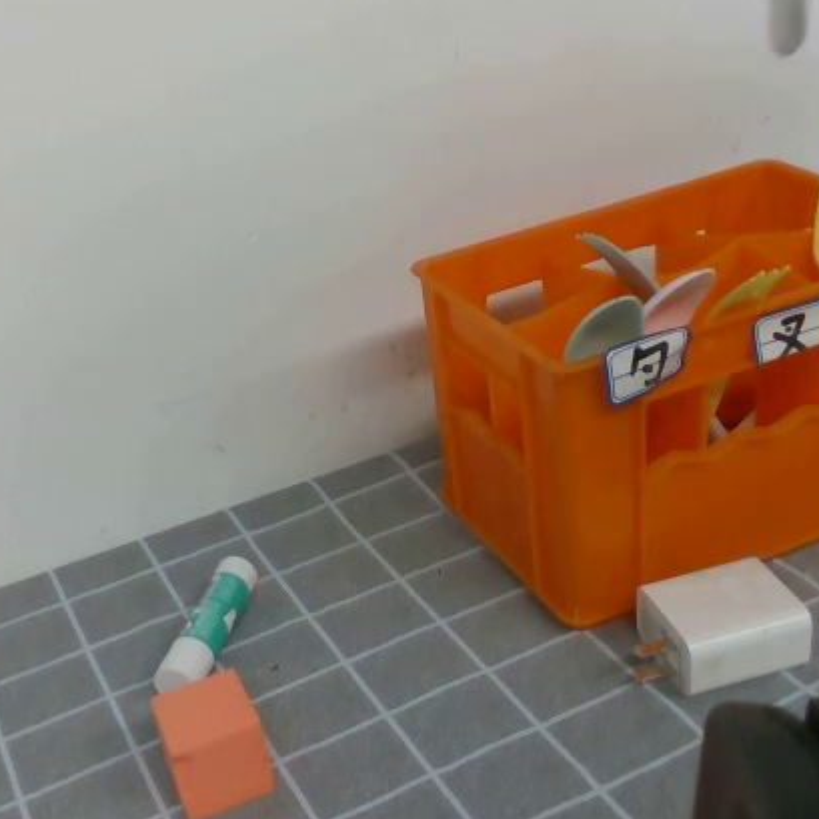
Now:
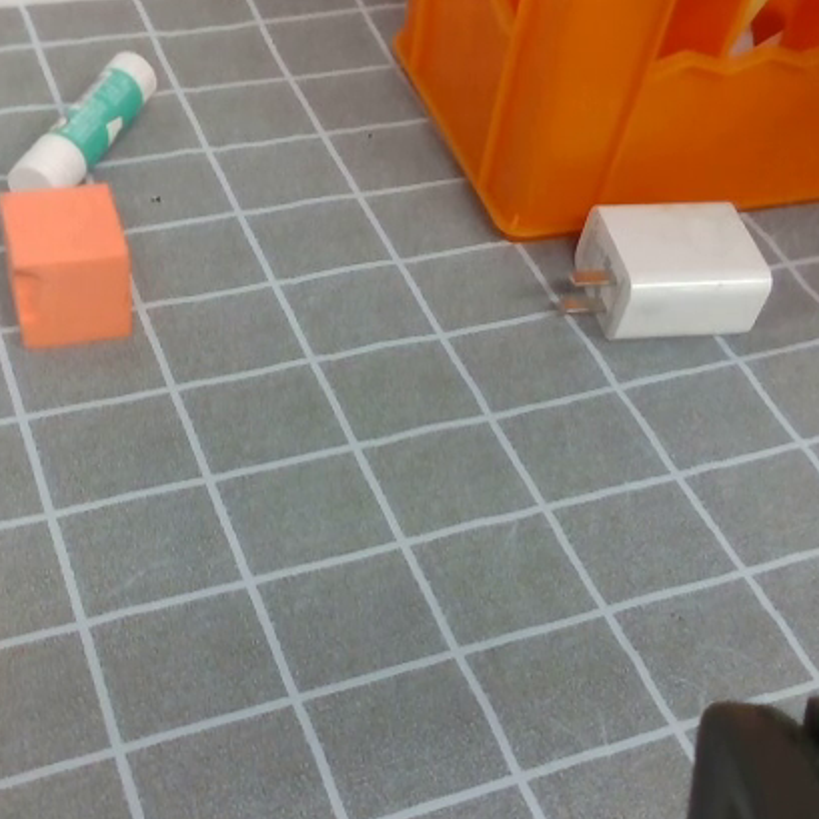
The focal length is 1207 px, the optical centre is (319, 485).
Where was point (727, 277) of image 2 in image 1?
[770, 620]
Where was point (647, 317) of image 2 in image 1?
[712, 670]
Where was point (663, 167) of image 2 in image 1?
[688, 540]
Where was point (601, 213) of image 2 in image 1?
[645, 591]
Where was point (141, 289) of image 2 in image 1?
[276, 747]
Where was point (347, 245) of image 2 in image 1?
[440, 666]
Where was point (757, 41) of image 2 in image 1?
[730, 428]
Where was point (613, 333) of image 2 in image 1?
[688, 690]
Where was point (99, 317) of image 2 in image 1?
[246, 780]
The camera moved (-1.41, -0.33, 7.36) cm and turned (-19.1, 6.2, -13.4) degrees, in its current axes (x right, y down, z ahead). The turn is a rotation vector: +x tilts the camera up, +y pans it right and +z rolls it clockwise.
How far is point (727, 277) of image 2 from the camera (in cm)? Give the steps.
Same point in image 1: (770, 620)
Lens distortion: small
Corrected for the turn = (770, 620) rotated by (19.1, -6.2, 13.4) degrees = (633, 303)
Disparity in x = 633 - 727 = -94 px
Pixels from centre = 633 - 319 = 314 px
Depth = (focal length * move right - pixels from centre * move ahead) / disparity = (1207 * (-1.41) - 314 * 7.36) / (-94) = (-1701.87 - 2311.04) / (-94) = -4012.91 / (-94) = 42.7 cm
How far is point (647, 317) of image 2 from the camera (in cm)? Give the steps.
Same point in image 1: (712, 670)
Lens distortion: small
Corrected for the turn = (712, 670) rotated by (19.1, -6.2, 13.4) degrees = (565, 337)
Disparity in x = 565 - 647 = -82 px
Pixels from centre = 565 - 319 = 246 px
Depth = (focal length * move right - pixels from centre * move ahead) / disparity = (1207 * (-1.41) - 246 * 7.36) / (-82) = (-1701.87 - 1810.56) / (-82) = -3512.43 / (-82) = 42.8 cm
